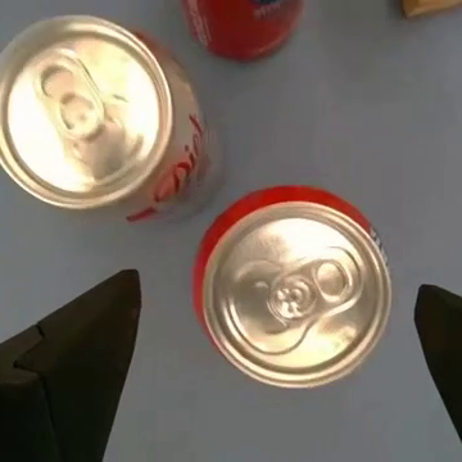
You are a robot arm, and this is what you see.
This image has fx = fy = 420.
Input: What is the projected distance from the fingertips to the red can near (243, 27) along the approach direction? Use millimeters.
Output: The red can near (243, 27): 113 millimeters.
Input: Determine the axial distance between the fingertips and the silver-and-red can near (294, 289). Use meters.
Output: Roughly 0.013 meters ahead of the tips.
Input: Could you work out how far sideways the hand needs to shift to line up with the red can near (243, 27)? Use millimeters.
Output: 12 millimeters left, roughly.
